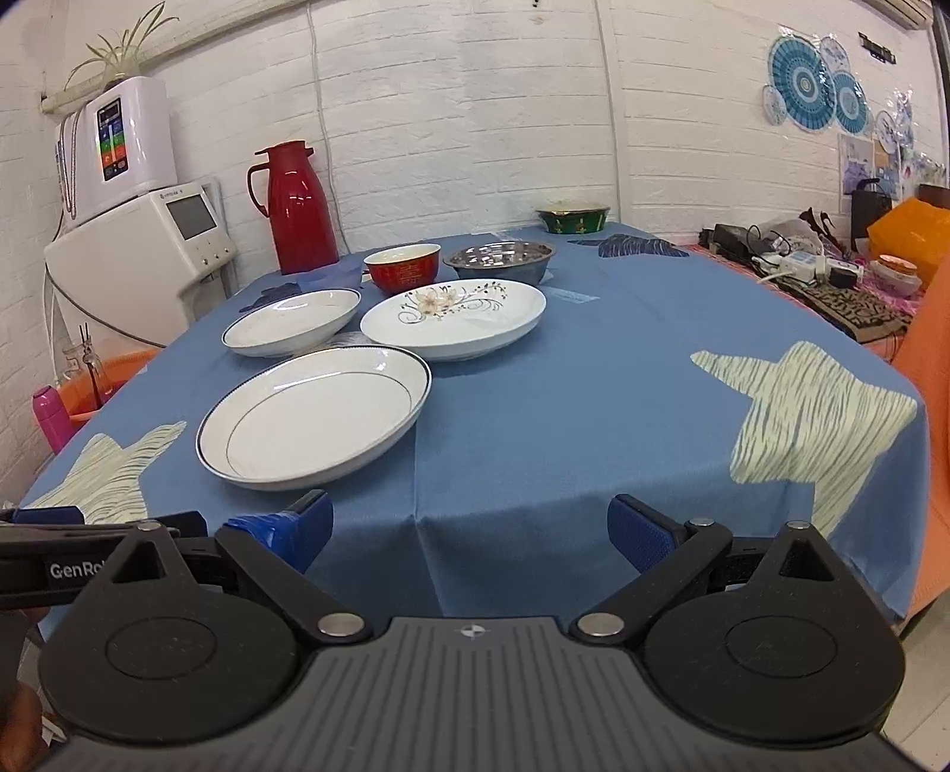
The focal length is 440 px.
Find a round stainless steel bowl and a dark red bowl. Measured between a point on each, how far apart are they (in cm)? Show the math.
Round stainless steel bowl: at (503, 253), depth ≈ 59.0 cm
Dark red bowl: at (401, 269), depth ≈ 55.2 cm
Offset in the image plane ≈ 13.8 cm
Depth offset = 59.0 - 55.2 = 3.8 cm
Distance = √(offset in the image plane² + depth offset²) = √(13.8² + 3.8²) = 14.3 cm
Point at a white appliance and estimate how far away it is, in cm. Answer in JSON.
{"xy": [143, 266], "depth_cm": 71.6}
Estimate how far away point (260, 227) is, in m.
0.938
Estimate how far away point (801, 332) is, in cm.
36.3
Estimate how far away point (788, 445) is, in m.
0.228
